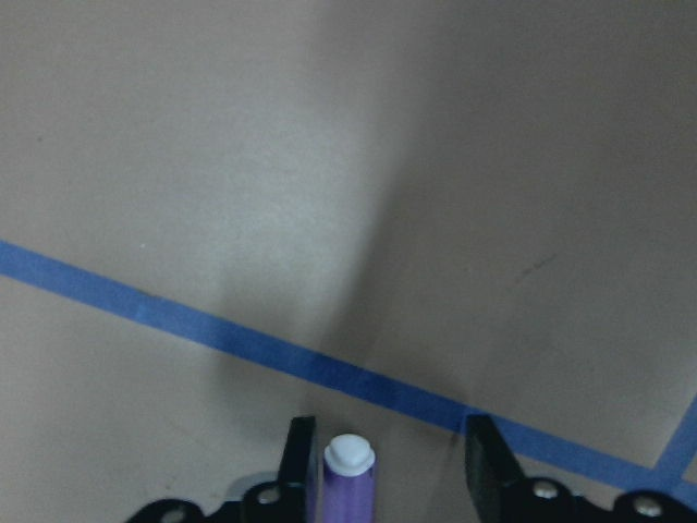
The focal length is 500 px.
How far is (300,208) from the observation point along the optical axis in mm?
140

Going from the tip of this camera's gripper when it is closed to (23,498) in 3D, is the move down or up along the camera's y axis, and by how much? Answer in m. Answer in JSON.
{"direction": "down", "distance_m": 0.019}

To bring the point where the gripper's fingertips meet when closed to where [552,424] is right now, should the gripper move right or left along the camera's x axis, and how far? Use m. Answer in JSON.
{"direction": "right", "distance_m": 0.050}

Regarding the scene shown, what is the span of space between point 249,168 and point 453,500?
122 mm

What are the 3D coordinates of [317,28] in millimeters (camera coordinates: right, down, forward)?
(-9, -60, 129)

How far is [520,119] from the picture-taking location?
13.4 centimetres

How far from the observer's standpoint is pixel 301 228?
14.1cm

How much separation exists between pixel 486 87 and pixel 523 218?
37 millimetres

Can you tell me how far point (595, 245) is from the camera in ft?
0.467

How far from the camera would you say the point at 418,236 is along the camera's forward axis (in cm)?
14.2

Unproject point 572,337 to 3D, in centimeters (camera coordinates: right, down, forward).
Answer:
(6.5, 2.2, 14.9)

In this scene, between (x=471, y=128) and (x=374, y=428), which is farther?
(x=374, y=428)

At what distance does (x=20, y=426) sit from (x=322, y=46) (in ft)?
0.479

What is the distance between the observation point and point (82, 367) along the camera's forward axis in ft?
0.498

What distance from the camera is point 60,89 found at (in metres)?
0.132

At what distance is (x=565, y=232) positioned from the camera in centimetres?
14.2

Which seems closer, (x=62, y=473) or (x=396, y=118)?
(x=396, y=118)

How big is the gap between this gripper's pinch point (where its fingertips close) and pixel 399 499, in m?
0.019

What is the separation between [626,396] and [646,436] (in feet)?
0.053

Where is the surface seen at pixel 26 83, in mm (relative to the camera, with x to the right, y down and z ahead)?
(-85, -47, 132)

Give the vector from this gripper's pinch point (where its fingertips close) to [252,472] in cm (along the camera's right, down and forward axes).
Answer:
(-4.4, 0.9, 0.0)

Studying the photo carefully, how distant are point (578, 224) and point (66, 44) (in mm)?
145

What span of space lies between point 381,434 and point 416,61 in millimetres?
109

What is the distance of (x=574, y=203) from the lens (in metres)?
0.140

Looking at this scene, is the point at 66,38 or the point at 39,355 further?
the point at 39,355
